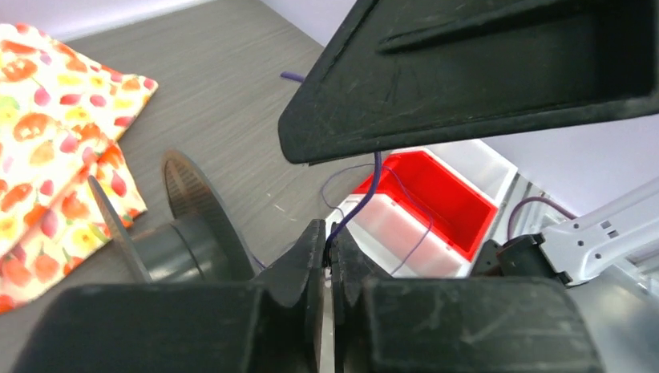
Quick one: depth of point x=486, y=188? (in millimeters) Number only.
605
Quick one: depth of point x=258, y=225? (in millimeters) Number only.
466
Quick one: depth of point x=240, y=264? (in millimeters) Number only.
261
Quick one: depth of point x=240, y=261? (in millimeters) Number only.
258
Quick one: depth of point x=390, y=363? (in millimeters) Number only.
29
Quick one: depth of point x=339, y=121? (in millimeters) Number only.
89
